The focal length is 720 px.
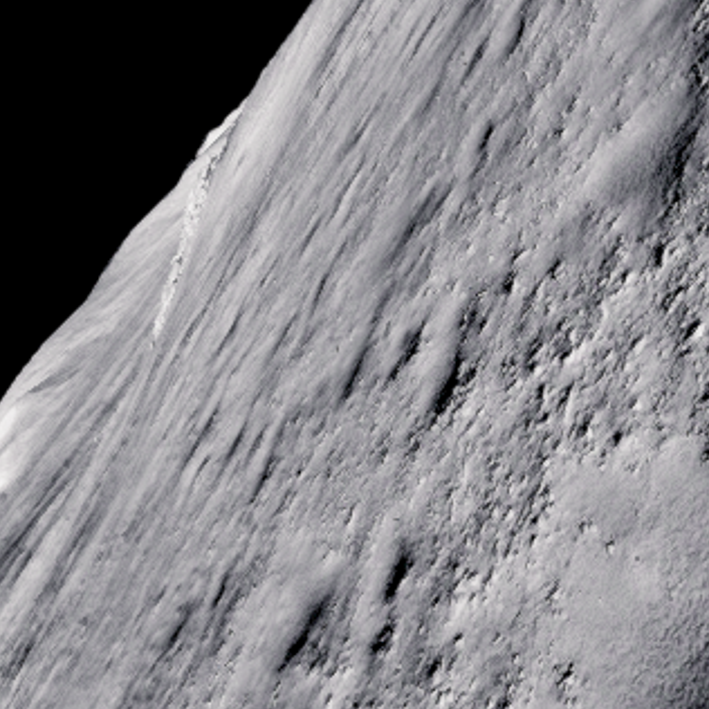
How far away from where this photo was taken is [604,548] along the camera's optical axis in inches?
145

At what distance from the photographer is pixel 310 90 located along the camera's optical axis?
22697mm

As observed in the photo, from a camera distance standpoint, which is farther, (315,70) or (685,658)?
(315,70)

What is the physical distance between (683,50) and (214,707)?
22.4 feet

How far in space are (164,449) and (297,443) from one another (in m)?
9.79

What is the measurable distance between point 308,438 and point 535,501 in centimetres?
421

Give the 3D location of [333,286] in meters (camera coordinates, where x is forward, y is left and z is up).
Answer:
(10.01, 0.33, 1.01)

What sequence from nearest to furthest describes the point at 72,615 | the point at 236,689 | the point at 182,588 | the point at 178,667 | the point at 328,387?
the point at 236,689
the point at 328,387
the point at 178,667
the point at 182,588
the point at 72,615

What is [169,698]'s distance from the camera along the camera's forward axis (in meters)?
8.82

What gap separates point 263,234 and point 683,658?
16.3m

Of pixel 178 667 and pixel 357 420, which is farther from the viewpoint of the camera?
pixel 178 667

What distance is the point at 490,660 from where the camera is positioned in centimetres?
411

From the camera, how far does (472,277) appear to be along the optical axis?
6.06m

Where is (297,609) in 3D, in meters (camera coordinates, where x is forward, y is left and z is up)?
(6.57, 0.54, -2.06)

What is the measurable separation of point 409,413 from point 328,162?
31.6ft

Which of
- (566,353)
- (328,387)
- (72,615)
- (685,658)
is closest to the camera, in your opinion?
(685,658)

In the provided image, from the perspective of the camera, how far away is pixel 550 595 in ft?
12.7

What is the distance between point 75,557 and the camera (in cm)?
2513

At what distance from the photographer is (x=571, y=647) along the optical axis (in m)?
3.65

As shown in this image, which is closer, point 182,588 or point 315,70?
point 182,588

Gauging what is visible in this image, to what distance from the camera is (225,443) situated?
11887 mm

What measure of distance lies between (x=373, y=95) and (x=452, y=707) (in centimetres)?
1144

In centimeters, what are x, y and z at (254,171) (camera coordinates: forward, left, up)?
(2609, 379, 696)
